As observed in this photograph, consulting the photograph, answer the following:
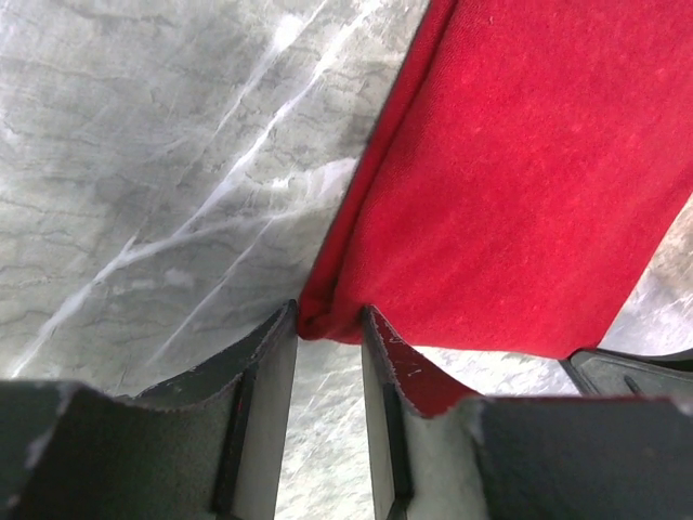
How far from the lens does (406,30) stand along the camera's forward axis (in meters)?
0.126

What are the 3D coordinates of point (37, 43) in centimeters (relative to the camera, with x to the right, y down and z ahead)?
(-6.1, -4.3, 8.3)

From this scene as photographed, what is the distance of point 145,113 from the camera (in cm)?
9.9

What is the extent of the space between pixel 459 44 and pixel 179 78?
8.5cm

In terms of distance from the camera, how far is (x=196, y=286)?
127mm

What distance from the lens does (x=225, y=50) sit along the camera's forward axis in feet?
0.333

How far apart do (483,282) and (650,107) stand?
0.374ft

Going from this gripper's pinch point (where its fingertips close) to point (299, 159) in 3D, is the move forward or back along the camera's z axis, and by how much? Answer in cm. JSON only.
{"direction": "back", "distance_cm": 2.3}

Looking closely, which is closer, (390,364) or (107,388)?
(390,364)

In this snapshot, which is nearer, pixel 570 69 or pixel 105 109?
pixel 105 109

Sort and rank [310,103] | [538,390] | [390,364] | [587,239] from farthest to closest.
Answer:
[538,390], [587,239], [310,103], [390,364]

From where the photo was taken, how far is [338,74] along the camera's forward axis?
4.74 inches

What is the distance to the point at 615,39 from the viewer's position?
0.534ft

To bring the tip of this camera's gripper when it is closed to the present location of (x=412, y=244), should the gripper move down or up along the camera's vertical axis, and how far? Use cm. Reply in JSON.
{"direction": "up", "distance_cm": 2.5}

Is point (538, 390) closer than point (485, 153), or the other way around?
point (485, 153)

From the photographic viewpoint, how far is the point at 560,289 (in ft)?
0.755

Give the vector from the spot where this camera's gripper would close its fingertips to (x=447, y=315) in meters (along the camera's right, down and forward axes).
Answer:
(0.052, 0.006, 0.039)

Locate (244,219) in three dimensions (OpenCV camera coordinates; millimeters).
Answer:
(-30, -13, 125)

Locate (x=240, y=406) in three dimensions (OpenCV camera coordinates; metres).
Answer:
(-0.018, 0.025, 0.074)

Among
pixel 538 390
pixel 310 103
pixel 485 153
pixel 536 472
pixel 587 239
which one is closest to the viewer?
pixel 536 472

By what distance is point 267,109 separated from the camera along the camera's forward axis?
11.4 centimetres

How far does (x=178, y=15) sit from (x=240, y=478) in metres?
0.096

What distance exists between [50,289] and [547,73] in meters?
0.173

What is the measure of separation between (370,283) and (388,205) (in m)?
0.029

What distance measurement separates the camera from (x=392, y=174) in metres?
0.141

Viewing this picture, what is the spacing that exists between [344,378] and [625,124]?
0.565 ft

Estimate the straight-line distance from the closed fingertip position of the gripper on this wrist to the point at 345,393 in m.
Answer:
0.062
